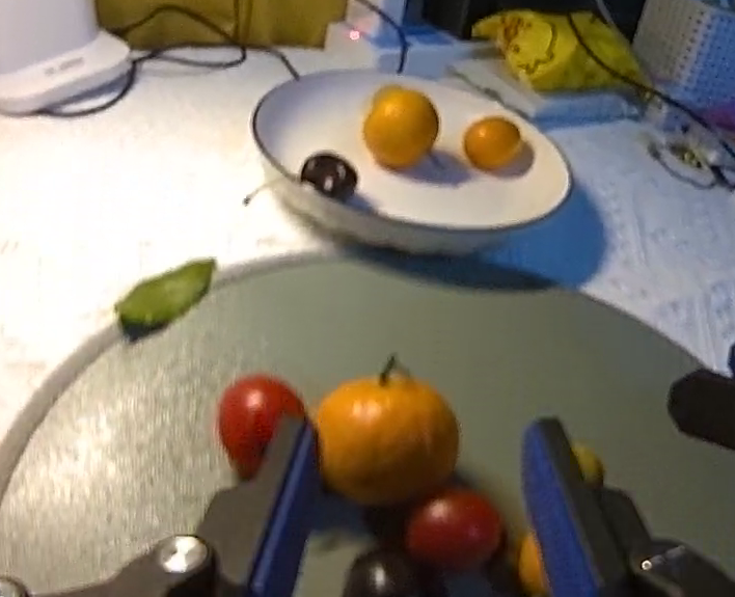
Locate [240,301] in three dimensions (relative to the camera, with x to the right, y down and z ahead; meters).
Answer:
(-0.052, 0.001, 0.257)

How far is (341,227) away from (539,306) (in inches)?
3.85

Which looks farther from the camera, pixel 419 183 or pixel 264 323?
pixel 419 183

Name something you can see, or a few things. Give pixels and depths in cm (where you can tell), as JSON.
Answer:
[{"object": "white plate", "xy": [473, 220]}, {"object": "green leaf", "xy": [167, 293], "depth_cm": 25.1}, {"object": "dark plum", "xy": [387, 591], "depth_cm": 15.3}, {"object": "dark fruit", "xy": [328, 175], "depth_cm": 29.9}]

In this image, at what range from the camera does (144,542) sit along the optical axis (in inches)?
6.77

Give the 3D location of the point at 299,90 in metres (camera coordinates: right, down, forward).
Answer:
(-0.042, -0.123, 0.365)

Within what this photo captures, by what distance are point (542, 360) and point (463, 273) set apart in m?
0.060

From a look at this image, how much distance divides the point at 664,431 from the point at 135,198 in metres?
0.268

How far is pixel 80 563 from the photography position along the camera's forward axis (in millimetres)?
161

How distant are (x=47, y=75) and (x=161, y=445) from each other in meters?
0.284

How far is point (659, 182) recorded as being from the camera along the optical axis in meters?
0.419

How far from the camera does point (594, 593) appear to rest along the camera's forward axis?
7.0cm

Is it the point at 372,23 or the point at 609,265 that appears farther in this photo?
the point at 372,23

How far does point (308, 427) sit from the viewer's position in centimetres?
11.5

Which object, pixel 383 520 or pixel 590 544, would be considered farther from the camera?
pixel 383 520

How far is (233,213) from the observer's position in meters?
0.306

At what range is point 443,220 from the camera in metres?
0.322

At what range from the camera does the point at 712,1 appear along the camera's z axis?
47.2 cm
